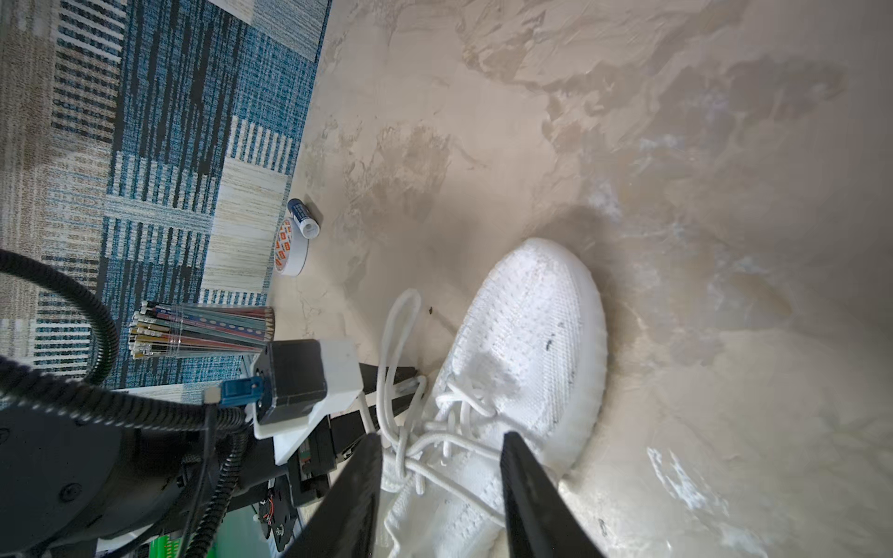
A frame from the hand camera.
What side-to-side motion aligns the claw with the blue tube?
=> From here, 20.2 cm to the left.
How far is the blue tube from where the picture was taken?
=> Maybe 47.1 cm.
